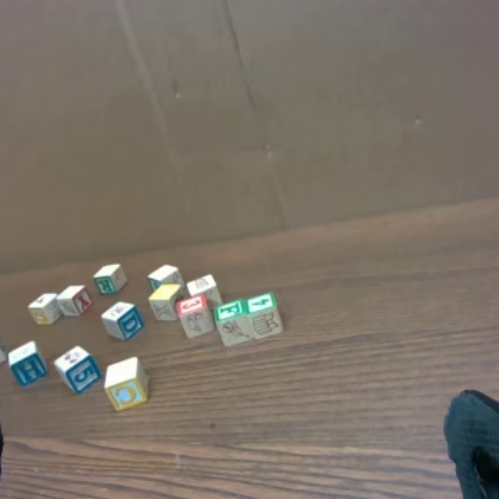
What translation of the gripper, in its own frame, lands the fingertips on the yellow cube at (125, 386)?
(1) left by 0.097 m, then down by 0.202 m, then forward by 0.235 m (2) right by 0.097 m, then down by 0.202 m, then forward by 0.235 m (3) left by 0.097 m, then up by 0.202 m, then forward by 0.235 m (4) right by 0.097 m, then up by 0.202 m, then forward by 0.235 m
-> 1
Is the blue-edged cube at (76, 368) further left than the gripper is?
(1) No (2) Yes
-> 2
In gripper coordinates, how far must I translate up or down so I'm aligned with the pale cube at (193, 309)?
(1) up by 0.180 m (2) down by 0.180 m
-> 2
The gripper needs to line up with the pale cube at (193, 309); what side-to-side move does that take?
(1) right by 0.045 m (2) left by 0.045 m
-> 2
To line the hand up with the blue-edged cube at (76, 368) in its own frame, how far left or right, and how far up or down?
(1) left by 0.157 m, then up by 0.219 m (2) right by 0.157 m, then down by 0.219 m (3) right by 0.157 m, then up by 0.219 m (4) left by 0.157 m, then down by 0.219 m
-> 4
